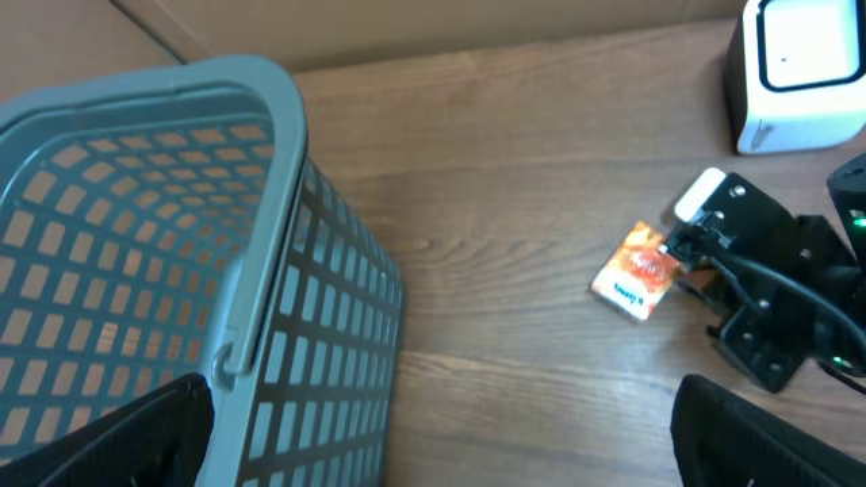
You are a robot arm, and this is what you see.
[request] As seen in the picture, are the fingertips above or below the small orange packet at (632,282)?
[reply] Below
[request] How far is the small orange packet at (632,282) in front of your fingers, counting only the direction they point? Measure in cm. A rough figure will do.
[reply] 26 cm
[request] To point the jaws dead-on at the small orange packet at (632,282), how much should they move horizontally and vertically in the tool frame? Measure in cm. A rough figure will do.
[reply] Right 17 cm and down 13 cm
